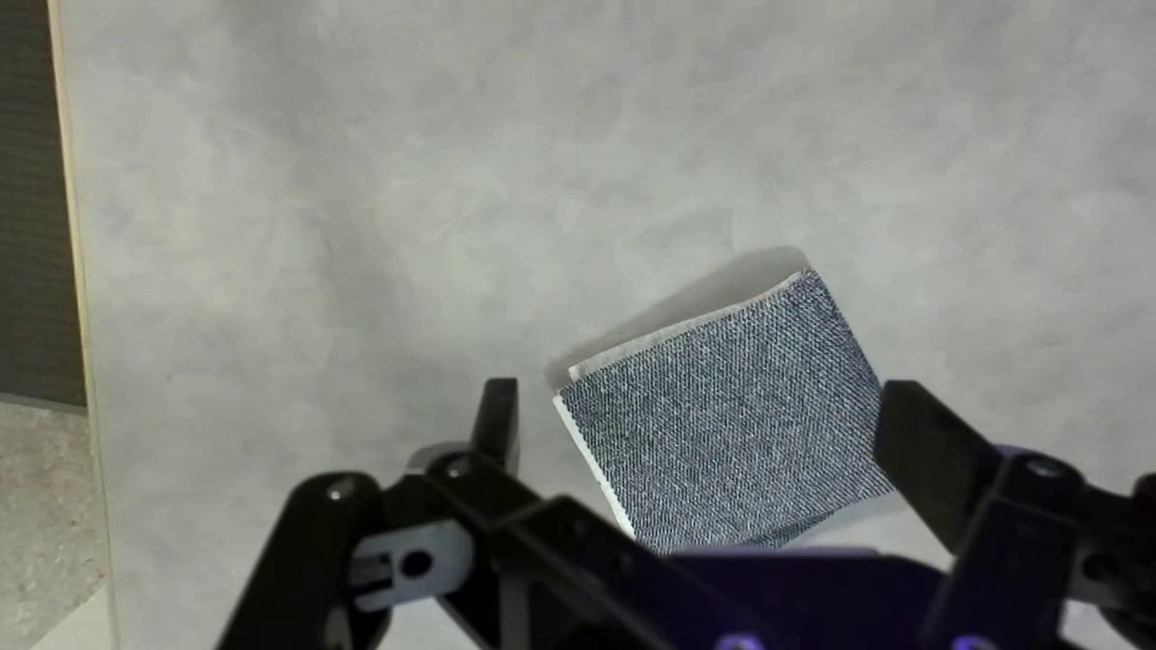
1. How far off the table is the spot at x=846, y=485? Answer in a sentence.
It's 4.7 centimetres up.
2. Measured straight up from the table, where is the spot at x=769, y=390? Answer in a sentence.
It's 4.5 centimetres up.
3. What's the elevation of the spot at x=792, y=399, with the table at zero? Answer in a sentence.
Its height is 4.7 centimetres.
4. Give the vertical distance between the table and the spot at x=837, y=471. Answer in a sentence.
It's 4.9 centimetres up.
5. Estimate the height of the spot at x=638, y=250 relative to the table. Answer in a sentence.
It's 0.0 centimetres up.
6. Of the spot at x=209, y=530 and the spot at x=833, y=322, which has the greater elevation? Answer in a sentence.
The spot at x=833, y=322 is higher.
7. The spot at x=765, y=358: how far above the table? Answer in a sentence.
Its height is 4.7 centimetres.
